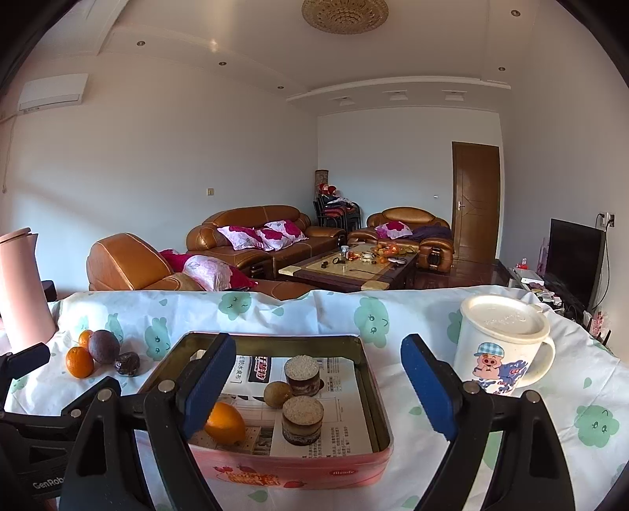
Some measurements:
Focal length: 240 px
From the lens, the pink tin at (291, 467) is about 10.8 cm away.
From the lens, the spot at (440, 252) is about 291.5 cm away.
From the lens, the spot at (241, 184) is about 302.2 cm away.
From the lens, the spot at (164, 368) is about 18.3 cm away.
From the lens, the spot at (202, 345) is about 25.3 cm away.
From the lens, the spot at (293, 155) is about 387.9 cm away.
